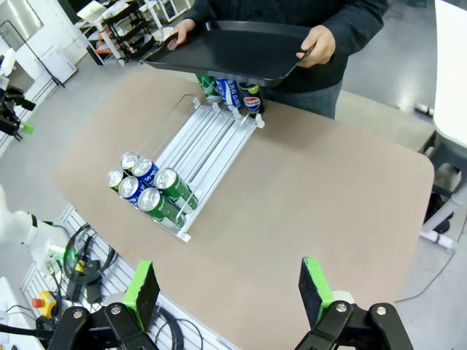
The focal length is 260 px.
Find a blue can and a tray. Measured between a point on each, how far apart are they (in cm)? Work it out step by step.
Blue can: pixel (130, 189), depth ≈ 54.0 cm
Tray: pixel (253, 52), depth ≈ 54.0 cm
Gap across the image ≈ 40.4 cm
Depth gap = 54.0 − 54.0 = 0.0 cm
Distance = √(gap across the image² + depth gap²) = √(40.4² + 0.0²) = 40.4 cm
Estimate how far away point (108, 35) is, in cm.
247.6
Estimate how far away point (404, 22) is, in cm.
217.0
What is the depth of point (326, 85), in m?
0.745
